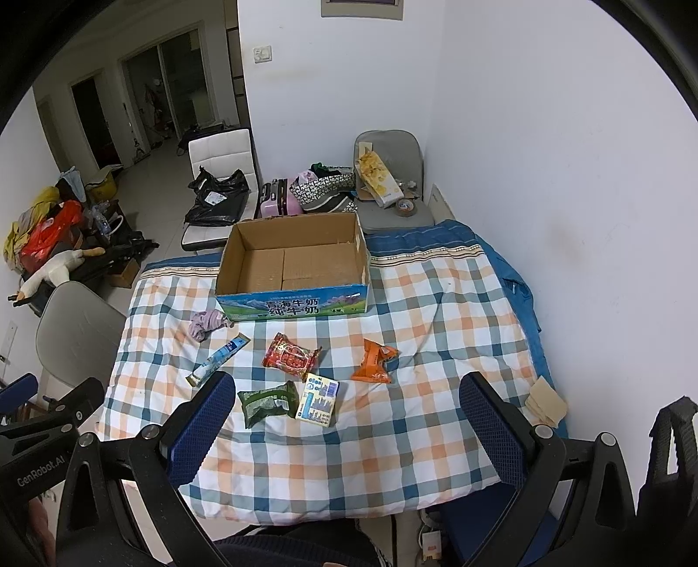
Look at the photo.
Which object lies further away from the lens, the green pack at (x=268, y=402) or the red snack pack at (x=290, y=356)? the red snack pack
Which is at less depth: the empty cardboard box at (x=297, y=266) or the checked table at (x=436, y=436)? the checked table
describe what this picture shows A gripper's view of a table with a checked cloth, holding an open cardboard box and several small packs, with cluttered chairs behind it.
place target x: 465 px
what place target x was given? The given place target x is 465 px.
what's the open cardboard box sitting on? The open cardboard box is on the table with the checked cloth.
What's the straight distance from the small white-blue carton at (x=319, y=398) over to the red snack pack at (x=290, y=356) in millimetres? 116 millimetres
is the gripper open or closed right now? The gripper is open, with its two padded jaws spread wide apart.
